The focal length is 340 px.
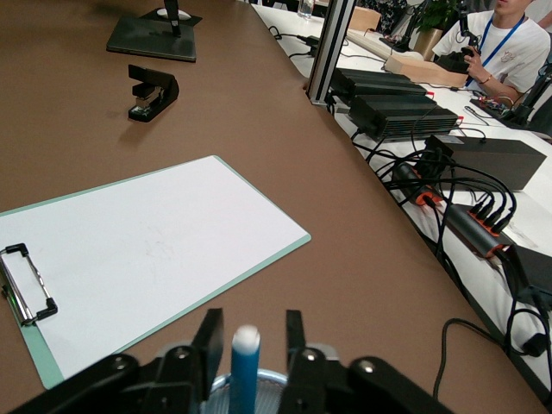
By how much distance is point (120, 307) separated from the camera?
1.017 ft

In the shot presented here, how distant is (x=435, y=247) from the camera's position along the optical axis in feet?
1.62

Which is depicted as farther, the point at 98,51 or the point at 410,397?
the point at 98,51

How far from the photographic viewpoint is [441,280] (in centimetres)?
43.0

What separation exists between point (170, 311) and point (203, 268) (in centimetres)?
6.1

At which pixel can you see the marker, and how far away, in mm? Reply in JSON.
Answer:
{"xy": [246, 366], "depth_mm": 157}

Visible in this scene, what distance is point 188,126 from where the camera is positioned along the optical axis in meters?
0.60

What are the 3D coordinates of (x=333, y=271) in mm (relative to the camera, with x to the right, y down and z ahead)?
(67, 76, 404)

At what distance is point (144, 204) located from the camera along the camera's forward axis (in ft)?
1.38

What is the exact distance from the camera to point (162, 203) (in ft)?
1.41

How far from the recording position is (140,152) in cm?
51.0

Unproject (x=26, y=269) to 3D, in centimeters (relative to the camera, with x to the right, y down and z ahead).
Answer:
(-24.2, 5.9, 31.7)

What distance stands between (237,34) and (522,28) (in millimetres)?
1378

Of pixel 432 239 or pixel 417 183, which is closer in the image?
pixel 432 239

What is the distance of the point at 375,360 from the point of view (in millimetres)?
111

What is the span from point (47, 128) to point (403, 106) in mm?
709

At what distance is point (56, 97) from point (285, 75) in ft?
1.86

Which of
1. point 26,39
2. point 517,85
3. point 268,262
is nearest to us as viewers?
point 268,262
